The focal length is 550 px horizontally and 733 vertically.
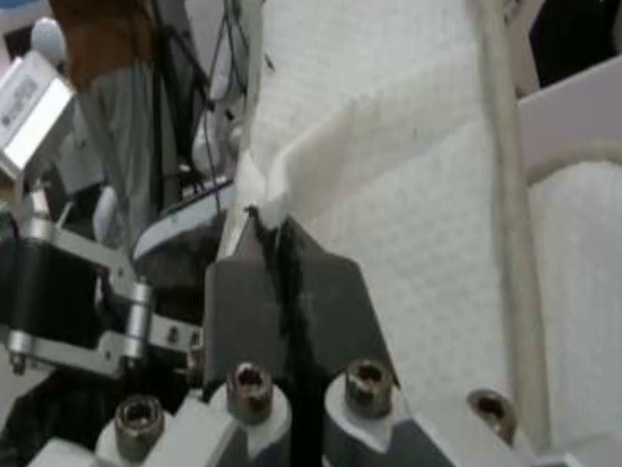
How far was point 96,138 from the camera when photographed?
181.9 cm

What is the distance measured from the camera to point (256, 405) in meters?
0.088

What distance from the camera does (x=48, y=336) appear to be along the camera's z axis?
204 mm

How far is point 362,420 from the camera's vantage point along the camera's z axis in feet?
0.300

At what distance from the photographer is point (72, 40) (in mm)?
1730

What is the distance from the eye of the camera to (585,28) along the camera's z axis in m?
1.431

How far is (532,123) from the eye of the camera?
653mm

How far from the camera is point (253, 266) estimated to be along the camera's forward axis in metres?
0.126
